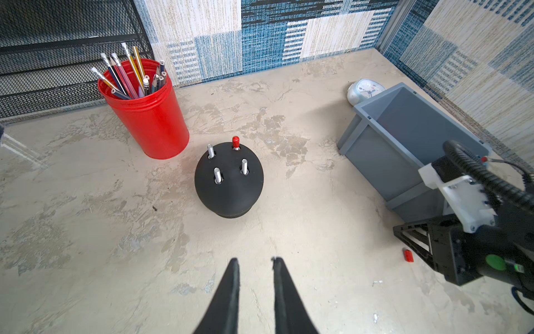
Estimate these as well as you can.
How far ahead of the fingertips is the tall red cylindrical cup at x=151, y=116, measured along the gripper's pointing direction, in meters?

About 0.251 m

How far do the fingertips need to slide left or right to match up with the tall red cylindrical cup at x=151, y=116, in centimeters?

Left 18.0 cm

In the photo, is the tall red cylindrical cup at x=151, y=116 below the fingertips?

No

